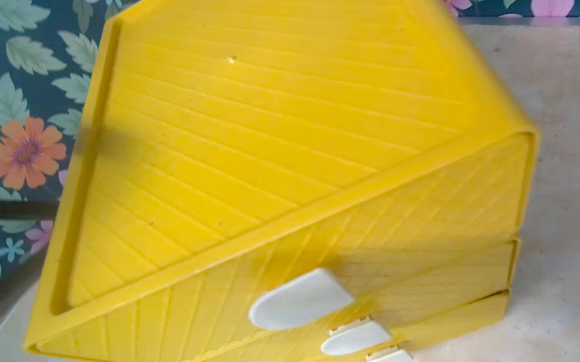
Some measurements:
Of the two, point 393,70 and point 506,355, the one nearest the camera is point 393,70.
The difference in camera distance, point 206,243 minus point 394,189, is 0.9 inches.
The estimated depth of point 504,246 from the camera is 5.9 inches.
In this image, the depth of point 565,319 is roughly 9.4 inches.
